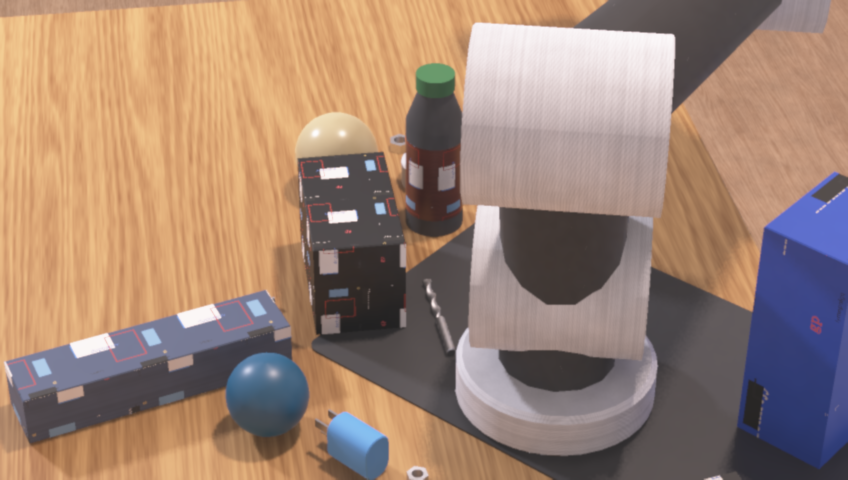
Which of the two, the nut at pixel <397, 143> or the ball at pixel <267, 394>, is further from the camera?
the nut
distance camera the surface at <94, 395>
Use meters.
1.26 metres
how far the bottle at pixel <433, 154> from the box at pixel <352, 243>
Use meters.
0.13 metres
